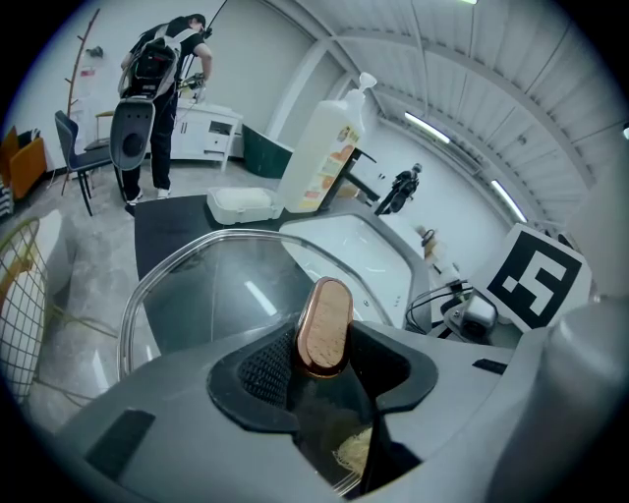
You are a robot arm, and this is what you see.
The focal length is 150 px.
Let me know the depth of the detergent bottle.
Around 22.6 cm
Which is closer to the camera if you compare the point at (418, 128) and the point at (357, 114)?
The point at (357, 114)
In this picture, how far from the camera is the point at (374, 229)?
Around 57.4 cm
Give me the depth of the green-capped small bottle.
I can't answer that: there isn't a green-capped small bottle in the photo.
